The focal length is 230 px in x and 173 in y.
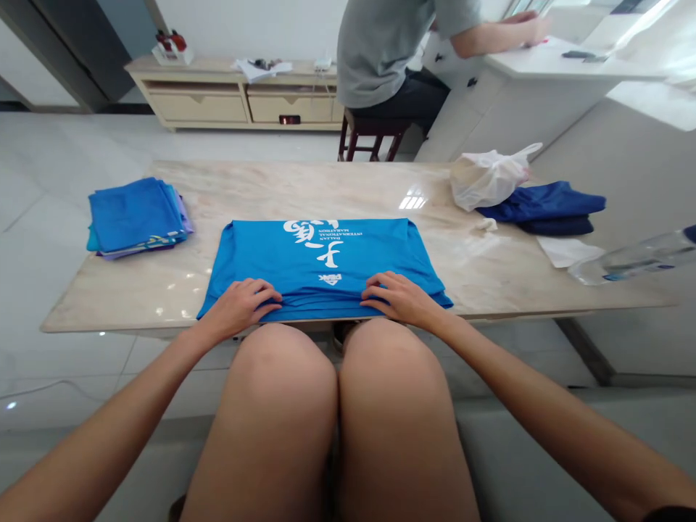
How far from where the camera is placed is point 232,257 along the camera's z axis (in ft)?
1.59

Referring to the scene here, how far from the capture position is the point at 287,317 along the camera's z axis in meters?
0.43

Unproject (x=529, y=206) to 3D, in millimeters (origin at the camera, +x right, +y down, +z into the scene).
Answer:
(469, -188, 656)

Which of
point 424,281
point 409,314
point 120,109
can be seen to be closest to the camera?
point 409,314

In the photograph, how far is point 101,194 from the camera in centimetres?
45.9

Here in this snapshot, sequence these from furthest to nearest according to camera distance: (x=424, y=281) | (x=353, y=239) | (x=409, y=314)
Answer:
(x=353, y=239)
(x=424, y=281)
(x=409, y=314)

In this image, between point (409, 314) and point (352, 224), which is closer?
point (409, 314)

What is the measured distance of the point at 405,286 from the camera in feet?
1.36

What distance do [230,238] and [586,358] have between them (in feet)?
4.43

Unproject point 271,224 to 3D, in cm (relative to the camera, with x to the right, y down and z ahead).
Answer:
(-20.0, -12.5, 56.7)

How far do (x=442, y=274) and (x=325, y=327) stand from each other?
39.1 cm

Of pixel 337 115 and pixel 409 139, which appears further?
pixel 337 115

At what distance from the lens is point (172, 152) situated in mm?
1700

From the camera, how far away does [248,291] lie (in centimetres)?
37.8

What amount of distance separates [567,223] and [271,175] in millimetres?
862

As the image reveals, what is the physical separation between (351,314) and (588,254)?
576 mm

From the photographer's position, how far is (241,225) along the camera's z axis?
0.54 meters

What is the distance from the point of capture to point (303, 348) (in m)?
0.23

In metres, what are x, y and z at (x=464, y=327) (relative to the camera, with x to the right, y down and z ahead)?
(0.178, 0.139, 0.374)

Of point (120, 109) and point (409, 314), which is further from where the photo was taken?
point (120, 109)

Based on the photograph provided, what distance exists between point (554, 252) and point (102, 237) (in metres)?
1.05

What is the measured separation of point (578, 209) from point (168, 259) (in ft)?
3.43

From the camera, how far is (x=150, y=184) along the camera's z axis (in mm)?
492
